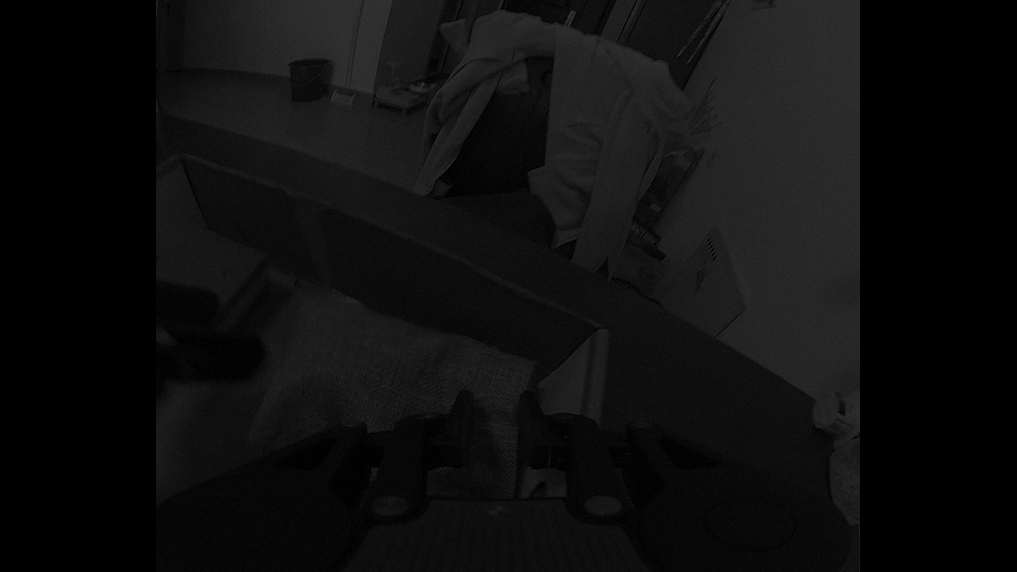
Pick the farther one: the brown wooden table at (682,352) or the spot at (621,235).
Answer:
The spot at (621,235) is more distant.
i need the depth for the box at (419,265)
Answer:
Somewhere near 19 centimetres.
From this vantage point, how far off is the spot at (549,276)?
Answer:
About 31 centimetres.
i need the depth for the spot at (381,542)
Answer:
4 centimetres.
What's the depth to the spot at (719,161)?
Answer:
About 119 centimetres from the camera.
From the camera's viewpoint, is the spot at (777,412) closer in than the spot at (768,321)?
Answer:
Yes
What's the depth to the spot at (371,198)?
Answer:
Around 31 centimetres.
